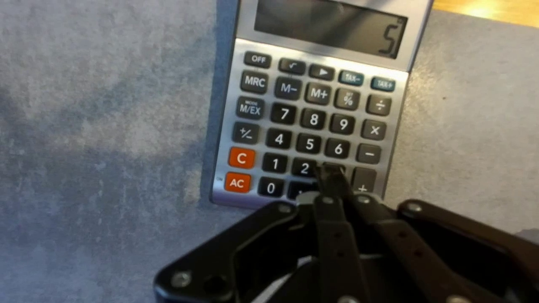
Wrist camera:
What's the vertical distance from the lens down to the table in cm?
Approximately 18.7 cm.
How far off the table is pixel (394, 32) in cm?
Approximately 2.0 cm.
